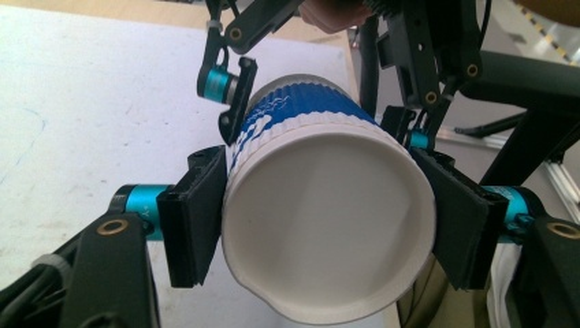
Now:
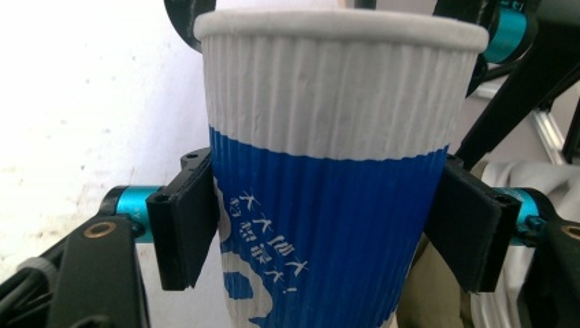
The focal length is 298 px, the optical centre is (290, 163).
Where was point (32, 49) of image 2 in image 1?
[81, 116]
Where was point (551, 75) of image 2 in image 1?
[551, 137]
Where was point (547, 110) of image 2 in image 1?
[559, 161]
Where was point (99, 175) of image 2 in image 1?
hidden
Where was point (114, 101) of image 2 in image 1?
[147, 162]
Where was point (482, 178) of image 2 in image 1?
hidden
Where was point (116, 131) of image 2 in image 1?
hidden
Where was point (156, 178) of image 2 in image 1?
hidden
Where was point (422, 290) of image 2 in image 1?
out of view
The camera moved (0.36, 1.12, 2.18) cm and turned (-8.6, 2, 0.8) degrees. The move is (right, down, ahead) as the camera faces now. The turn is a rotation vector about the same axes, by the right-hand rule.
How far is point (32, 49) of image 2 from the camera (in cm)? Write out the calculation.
In image 1: (81, 116)
Lens distortion: small
Without the rotation = (81, 116) rotated by (8.6, -2, -0.8) degrees = (56, 70)
Shift in x = 56 - 32 = 24 px
Pixels from centre = 56 - 290 = -234 px
Depth = (focal length * move right - pixels from centre * move ahead) / shift = (298 * 0.36 - (-234) * 2.18) / 24 = (107.28 - (-510.12)) / 24 = 617.4 / 24 = 25.7 cm
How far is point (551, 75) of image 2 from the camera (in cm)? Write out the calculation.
In image 1: (551, 137)
Lens distortion: small
Without the rotation = (551, 137) rotated by (8.6, -2, -0.8) degrees = (539, 89)
Shift in y = 89 - 75 = 14 px
Pixels from centre = 89 - 163 = -74 px
Depth = (focal length * move down - pixels from centre * move ahead) / shift = (298 * 1.12 - (-74) * 2.18) / 14 = (333.76 - (-161.32)) / 14 = 495.08 / 14 = 35.4 cm
